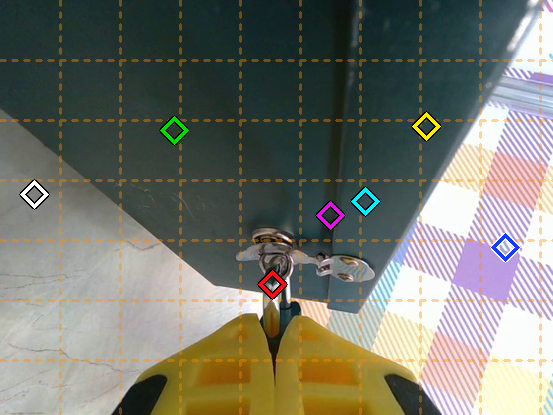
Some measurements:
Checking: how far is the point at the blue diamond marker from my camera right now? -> 591 mm
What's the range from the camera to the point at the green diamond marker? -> 65 mm
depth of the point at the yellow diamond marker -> 51 mm
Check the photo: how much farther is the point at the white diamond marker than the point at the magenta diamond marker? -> 24 mm
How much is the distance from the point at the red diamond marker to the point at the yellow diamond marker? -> 58 mm
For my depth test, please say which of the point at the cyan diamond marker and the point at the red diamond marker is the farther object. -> the point at the red diamond marker
